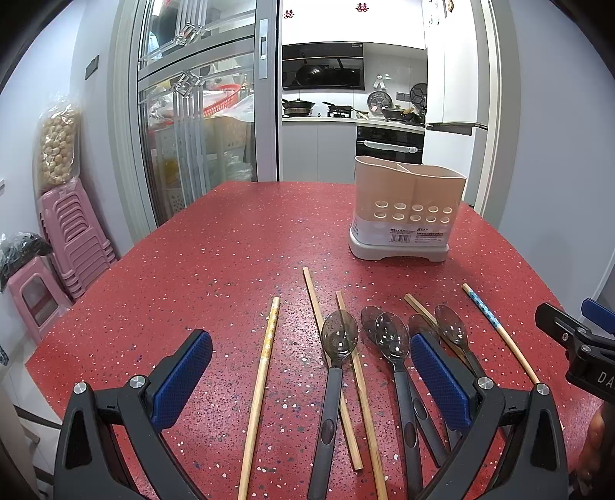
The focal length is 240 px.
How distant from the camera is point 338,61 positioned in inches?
68.34

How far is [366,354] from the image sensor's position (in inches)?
7.68

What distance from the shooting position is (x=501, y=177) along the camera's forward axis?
44.8 cm

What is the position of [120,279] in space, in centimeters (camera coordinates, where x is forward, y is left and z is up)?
(27.9, 29.1, -2.5)

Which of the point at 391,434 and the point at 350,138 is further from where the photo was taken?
the point at 350,138

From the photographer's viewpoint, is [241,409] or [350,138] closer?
[241,409]

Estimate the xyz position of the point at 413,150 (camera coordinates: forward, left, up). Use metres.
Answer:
(1.662, -0.846, 0.920)

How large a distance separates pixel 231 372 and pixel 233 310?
7.6cm

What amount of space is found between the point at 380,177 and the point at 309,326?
0.18 m

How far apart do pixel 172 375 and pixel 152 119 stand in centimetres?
110.8

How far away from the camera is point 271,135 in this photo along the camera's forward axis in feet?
2.06

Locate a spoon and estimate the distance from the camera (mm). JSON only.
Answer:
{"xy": [333, 369], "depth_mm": 172}

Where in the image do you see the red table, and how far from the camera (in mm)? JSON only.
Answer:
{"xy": [215, 246], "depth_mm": 352}

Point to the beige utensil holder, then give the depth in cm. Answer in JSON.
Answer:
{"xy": [406, 210], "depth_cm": 27.5}

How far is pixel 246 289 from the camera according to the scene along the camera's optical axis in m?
0.27

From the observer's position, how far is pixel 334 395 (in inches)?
6.09

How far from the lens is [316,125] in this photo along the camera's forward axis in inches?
71.07

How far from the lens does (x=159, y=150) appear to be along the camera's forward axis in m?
0.78

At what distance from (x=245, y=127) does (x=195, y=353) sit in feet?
2.94

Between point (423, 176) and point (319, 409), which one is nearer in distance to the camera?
point (319, 409)
